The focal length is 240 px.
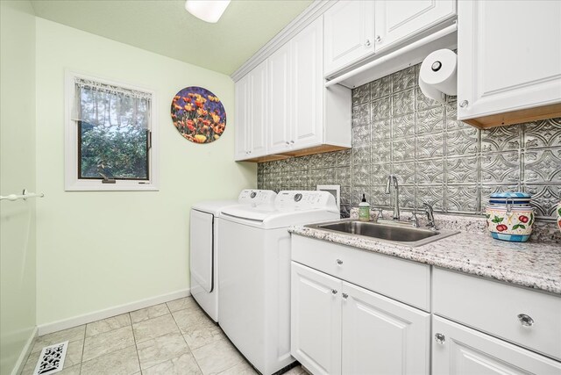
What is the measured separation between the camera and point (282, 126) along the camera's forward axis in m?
2.09

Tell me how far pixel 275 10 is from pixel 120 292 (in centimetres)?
268

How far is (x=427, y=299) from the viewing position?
89cm

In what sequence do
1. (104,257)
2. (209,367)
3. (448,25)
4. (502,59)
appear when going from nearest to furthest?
(502,59) < (448,25) < (209,367) < (104,257)

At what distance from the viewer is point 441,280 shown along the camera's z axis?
85 centimetres

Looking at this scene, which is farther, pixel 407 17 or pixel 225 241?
pixel 225 241

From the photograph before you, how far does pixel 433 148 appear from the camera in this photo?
1.44 meters

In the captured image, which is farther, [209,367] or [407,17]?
[209,367]

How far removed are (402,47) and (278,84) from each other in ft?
3.49

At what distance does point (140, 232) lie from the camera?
229 cm

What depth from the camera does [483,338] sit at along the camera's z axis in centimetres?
76

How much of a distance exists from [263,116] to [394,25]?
4.28 ft

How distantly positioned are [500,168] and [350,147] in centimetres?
90

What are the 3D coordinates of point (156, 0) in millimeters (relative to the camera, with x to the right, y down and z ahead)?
(-858, -1292, 1670)

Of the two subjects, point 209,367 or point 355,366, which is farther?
point 209,367

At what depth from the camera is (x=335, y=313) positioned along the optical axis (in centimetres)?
121

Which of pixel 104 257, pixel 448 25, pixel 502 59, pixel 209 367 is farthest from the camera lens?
pixel 104 257

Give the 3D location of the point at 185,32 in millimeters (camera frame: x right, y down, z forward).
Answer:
(-793, -1294, 2014)

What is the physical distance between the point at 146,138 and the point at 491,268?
8.54 ft

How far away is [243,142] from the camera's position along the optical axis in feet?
8.73

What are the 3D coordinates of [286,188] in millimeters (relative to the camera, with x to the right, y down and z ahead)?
(60, 9, 2562)

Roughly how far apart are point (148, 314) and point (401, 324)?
2.13 metres

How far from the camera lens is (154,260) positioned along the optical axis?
2357mm
